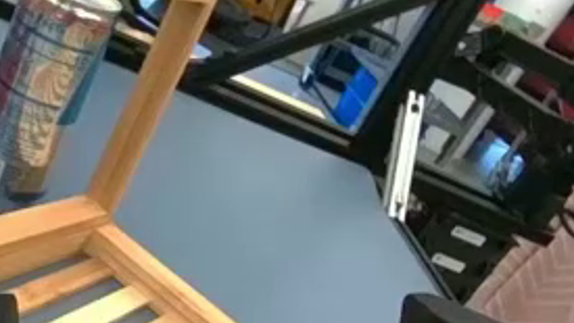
1. closer one? the surface at (299, 255) / the surface at (383, 130)
the surface at (299, 255)
2. closer one? the surface at (82, 209) / the surface at (512, 7)
the surface at (82, 209)
3. closer one? the surface at (272, 42) / the surface at (117, 280)
the surface at (117, 280)
4. Does the surface at (268, 165) fall at a range of less than 200 centimetres from the camera?
yes
